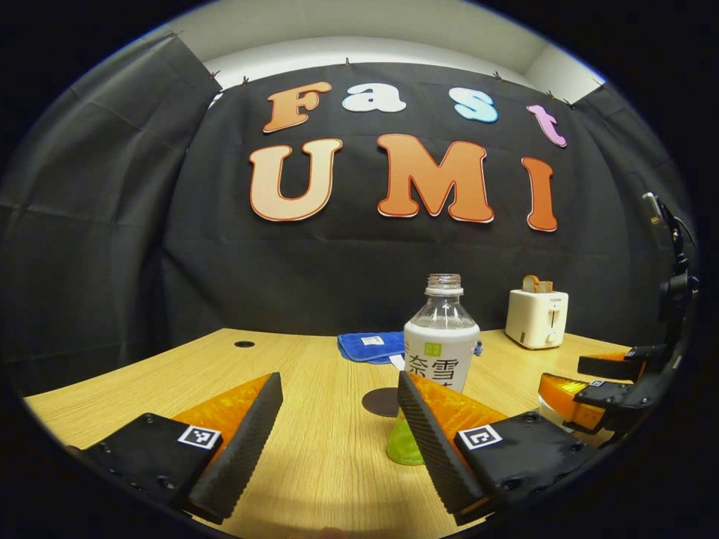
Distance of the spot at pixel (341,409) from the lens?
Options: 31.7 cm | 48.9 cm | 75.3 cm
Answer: 31.7 cm
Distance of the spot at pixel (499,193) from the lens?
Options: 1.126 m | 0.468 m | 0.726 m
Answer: 0.726 m
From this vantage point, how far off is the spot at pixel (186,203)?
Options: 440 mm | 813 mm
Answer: 813 mm
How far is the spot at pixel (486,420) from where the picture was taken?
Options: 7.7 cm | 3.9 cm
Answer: 7.7 cm
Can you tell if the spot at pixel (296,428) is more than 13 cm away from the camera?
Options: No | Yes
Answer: Yes
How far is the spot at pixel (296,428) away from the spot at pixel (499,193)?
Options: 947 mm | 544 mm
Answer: 947 mm
